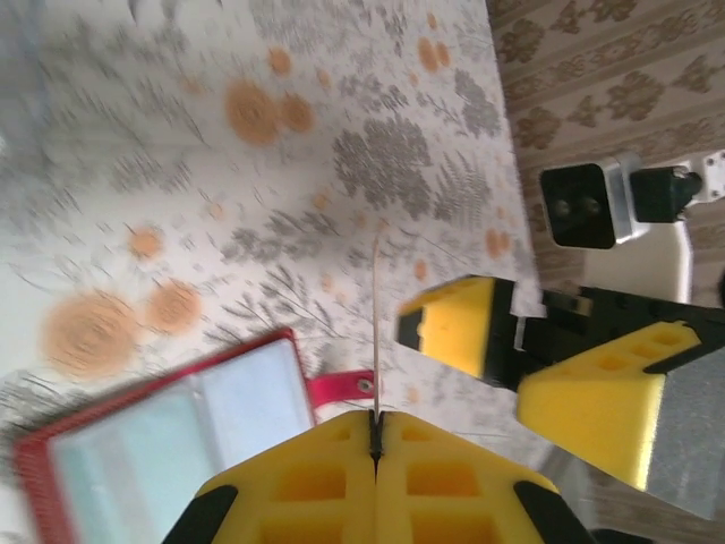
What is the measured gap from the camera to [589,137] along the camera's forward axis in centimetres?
65.8

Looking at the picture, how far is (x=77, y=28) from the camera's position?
0.22 metres

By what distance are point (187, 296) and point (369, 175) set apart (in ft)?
0.66

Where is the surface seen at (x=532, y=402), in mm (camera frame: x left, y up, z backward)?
(-51, -40, -136)

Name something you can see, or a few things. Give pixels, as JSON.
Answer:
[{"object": "tan card", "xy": [375, 323]}]

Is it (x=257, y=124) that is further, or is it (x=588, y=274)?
(x=257, y=124)

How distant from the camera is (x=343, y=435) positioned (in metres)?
0.08

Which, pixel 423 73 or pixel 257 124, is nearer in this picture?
pixel 257 124

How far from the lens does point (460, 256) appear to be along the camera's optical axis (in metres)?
0.50

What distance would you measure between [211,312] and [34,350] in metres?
0.09

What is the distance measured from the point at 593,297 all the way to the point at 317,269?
7.41 inches

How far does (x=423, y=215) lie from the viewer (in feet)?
1.47

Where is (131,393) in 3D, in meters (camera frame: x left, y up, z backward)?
(0.117, -0.060, -0.219)

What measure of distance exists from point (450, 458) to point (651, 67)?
0.72 m

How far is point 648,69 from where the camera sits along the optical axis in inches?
23.58

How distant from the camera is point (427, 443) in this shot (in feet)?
0.25

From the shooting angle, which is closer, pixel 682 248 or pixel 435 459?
pixel 435 459

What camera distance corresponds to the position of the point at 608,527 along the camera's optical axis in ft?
2.31
